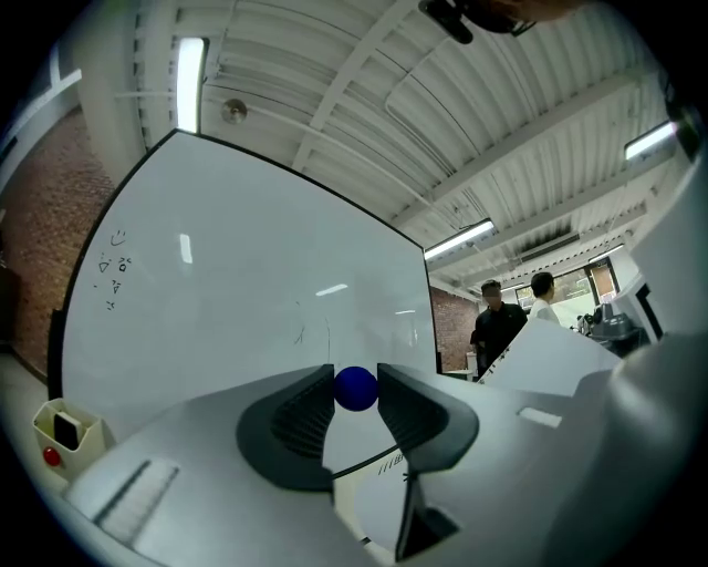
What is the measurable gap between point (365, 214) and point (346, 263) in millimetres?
247

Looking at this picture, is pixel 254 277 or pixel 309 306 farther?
pixel 309 306

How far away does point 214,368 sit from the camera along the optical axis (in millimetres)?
229

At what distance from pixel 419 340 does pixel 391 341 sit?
0.180 meters

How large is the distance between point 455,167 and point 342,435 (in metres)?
2.280

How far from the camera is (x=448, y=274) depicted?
3.732 metres

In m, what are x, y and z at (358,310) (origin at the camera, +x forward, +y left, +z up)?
(0.474, -0.019, -0.082)

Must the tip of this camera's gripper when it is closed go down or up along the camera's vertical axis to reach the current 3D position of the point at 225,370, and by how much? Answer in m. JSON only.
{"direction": "down", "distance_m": 0.108}

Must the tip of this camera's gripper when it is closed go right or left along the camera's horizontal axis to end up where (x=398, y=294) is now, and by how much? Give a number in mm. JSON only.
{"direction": "right", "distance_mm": 166}

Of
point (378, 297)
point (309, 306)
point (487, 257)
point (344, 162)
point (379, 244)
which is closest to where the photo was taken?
point (309, 306)

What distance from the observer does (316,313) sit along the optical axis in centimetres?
39.1

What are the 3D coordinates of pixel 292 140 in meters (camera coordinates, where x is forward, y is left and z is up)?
(1.271, 0.576, 1.372)

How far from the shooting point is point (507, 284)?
380.0cm

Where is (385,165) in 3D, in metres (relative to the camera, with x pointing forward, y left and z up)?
(1.527, -0.348, 1.225)

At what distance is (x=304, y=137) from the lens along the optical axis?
113.7cm

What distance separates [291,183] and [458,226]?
267.6 cm

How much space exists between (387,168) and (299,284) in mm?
1771

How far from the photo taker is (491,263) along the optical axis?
315.3cm

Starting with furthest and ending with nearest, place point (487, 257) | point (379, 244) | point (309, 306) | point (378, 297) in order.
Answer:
point (487, 257) → point (379, 244) → point (378, 297) → point (309, 306)

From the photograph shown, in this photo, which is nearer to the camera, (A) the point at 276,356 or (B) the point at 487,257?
(A) the point at 276,356

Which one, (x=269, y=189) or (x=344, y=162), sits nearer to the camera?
(x=269, y=189)

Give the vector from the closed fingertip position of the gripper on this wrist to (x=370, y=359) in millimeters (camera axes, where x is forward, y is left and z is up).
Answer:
(340, -43, -168)

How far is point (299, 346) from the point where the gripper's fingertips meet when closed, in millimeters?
279

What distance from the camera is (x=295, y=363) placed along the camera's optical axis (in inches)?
12.91

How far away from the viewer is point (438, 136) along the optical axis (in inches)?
45.62

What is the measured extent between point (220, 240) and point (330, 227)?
0.975ft

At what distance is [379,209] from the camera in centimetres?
216.7
